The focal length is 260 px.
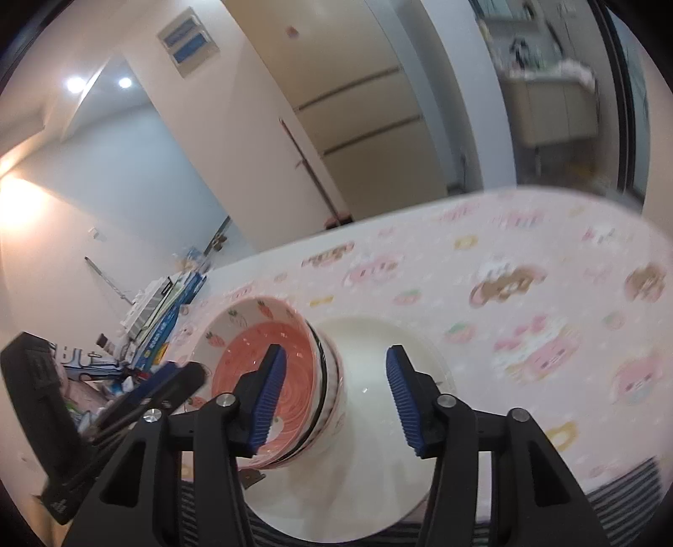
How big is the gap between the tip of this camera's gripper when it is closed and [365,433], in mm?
119

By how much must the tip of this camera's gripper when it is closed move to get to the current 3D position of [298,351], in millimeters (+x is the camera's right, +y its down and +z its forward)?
(-30, 15, 62)

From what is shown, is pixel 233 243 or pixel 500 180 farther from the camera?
pixel 233 243

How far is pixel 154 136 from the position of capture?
94.21 inches

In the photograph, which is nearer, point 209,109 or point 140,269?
point 209,109

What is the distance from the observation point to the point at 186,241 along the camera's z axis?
9.202 feet

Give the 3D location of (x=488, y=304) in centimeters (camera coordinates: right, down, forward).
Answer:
(16.1, 2.2, 23.9)

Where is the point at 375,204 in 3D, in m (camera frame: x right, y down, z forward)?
(0.197, -0.399, 1.244)

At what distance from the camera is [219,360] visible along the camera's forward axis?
19.7cm

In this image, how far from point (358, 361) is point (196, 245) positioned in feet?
10.93

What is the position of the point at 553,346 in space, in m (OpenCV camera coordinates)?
(0.201, 0.058, 0.171)

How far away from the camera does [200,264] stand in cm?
272.7

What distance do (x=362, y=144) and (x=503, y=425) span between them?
1.18m

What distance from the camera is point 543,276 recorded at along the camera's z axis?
22.2cm

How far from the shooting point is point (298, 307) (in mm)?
373

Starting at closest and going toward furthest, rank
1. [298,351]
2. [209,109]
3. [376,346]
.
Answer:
[298,351]
[376,346]
[209,109]

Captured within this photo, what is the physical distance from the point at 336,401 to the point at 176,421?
9.8 cm

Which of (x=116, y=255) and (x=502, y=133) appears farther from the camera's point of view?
(x=116, y=255)

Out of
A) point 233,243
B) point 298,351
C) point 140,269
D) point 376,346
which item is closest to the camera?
point 298,351

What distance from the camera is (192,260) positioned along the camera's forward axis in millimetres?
2671

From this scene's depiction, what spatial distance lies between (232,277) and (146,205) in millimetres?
2744

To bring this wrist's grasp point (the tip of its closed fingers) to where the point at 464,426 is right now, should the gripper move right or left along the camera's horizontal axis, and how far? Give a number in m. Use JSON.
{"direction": "right", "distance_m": 0.037}

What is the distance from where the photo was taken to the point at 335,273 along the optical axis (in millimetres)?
392

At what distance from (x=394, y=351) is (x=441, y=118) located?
68.94 inches

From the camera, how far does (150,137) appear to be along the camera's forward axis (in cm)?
232.4

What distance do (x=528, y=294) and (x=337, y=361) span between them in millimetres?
216

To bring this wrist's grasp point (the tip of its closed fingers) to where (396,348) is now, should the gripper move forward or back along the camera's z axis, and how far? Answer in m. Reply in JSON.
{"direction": "back", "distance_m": 0.019}
